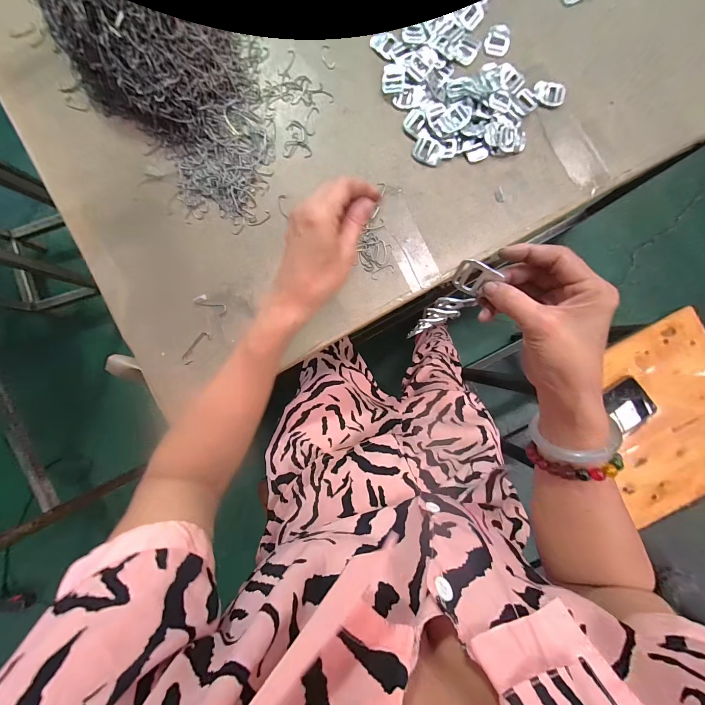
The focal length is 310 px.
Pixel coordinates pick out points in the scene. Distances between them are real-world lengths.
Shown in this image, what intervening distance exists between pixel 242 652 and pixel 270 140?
0.51 m

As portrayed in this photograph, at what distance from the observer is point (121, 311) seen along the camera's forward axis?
414mm

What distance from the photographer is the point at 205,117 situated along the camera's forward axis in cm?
41.1

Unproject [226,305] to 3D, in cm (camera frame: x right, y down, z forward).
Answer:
(-16.9, -6.3, 41.6)

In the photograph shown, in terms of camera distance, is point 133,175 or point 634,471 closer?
point 133,175

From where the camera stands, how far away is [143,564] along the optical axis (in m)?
0.18

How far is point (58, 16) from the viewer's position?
13.88 inches

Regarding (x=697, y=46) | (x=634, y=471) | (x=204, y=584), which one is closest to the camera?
(x=204, y=584)

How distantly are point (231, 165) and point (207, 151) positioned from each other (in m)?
0.04

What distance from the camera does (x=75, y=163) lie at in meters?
0.42

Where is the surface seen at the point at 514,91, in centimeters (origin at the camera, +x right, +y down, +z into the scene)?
(21.2, -34.2, 40.6)

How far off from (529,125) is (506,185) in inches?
3.26

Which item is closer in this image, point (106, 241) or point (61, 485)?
point (106, 241)

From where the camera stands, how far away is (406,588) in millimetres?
215

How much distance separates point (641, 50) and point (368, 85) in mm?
353

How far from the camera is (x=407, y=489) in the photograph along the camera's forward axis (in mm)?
344

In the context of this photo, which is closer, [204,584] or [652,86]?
[204,584]

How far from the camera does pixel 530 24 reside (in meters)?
0.42

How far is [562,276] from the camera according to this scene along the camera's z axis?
231mm

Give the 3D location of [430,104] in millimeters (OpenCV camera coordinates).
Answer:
(101, -323, 404)

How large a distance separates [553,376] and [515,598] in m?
0.16

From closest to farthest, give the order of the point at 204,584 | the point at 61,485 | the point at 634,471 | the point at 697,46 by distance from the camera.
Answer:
1. the point at 204,584
2. the point at 697,46
3. the point at 634,471
4. the point at 61,485

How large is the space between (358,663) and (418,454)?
0.857ft
